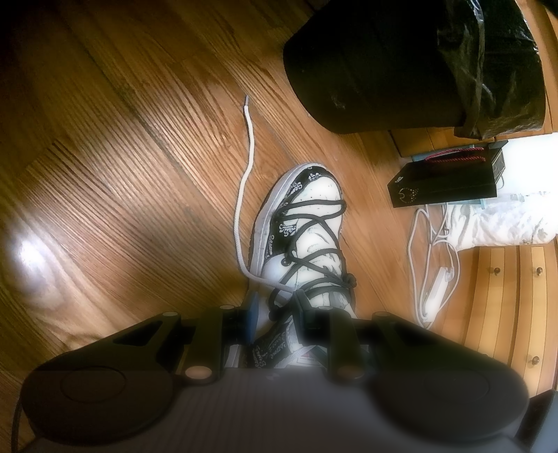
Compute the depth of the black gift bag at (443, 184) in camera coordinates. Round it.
Roughly 41 cm.

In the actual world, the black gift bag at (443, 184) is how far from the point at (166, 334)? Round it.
About 50 cm, straight-line.

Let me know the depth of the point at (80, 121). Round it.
I'd estimate 16 cm.

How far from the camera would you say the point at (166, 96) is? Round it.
Approximately 21 cm.

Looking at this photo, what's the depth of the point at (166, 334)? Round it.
8 cm, roughly.

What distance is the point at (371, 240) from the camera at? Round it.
Its depth is about 45 cm.

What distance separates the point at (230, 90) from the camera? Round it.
26 cm, roughly.

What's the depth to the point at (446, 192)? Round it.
It's roughly 41 cm from the lens.

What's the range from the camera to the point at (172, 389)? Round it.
Roughly 5 cm from the viewpoint.

